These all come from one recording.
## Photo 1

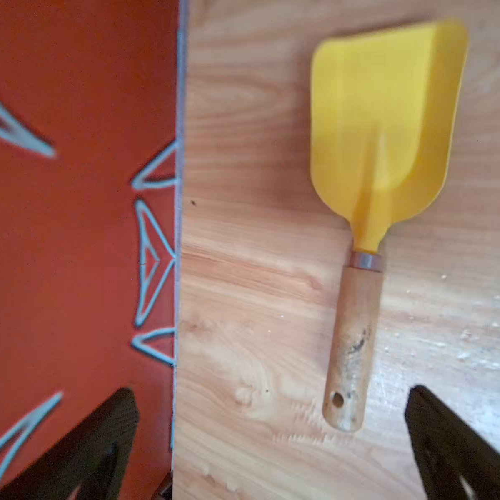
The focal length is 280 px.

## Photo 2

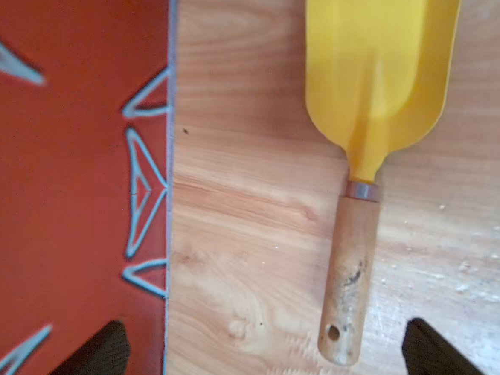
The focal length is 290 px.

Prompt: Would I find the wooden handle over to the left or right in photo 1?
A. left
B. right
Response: B.

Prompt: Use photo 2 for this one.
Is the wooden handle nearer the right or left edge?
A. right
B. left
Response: A.

